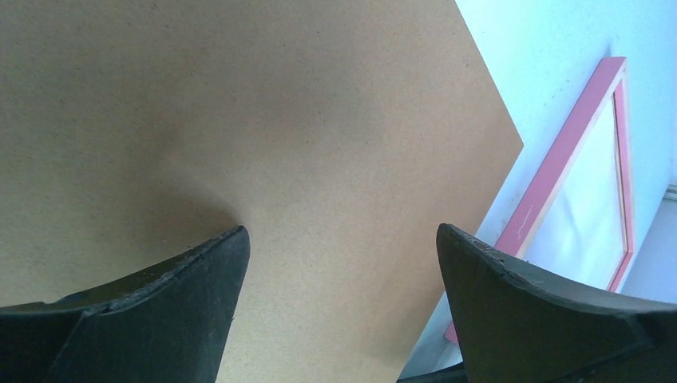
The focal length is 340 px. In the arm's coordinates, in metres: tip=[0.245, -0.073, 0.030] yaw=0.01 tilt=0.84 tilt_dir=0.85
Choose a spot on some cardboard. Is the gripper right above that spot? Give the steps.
Cardboard: pixel (299, 119)
Going straight down, the gripper lands at: (305, 216)
Error right in the image ≈ -0.001 m
Error up in the image ≈ 0.047 m
Image right, in the arm's axes = (cos(yaw), sin(yaw)) = (cos(0.01), sin(0.01)) = (1.000, 0.010)
Image up, in the arm's axes = (-sin(yaw), cos(yaw)) = (-0.010, 1.000)
Move = error right · image right + error up · image up = -0.001 · (1.000, 0.010) + 0.047 · (-0.010, 1.000) = (-0.001, 0.047) m
Target = tip + move = (0.245, -0.073) + (-0.001, 0.047) = (0.244, -0.026) m
Distance to move = √((-0.001)² + 0.047²) = 0.047 m
Lined up (within 0.02 m)? 0.047 ≥ 0.02, so no
